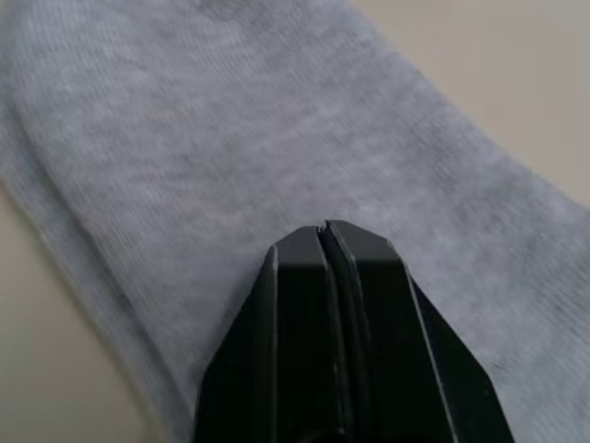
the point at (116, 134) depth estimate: 10 cm.
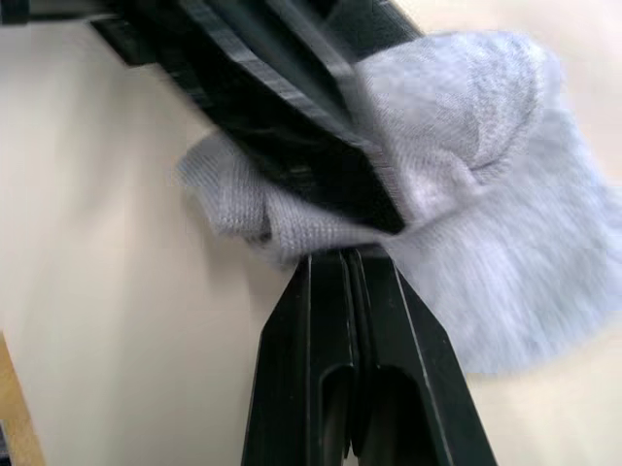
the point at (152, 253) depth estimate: 10 cm.
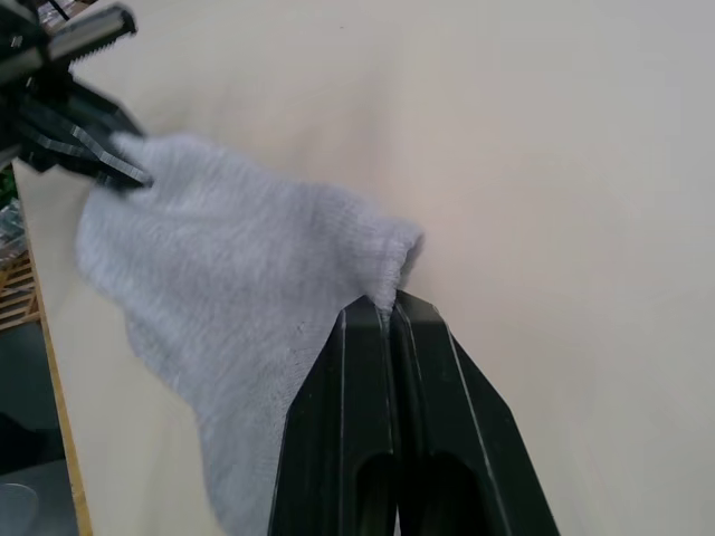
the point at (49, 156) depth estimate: 19 cm.
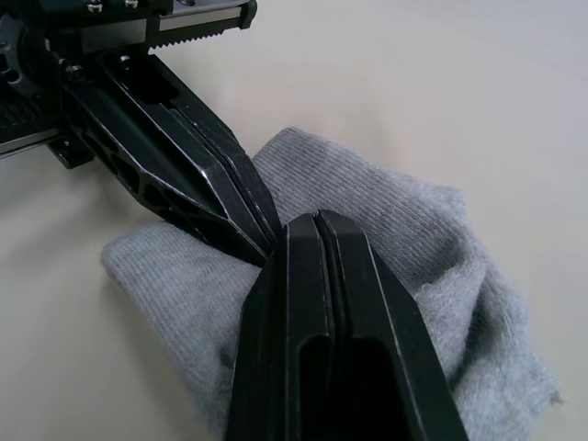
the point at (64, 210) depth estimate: 12 cm.
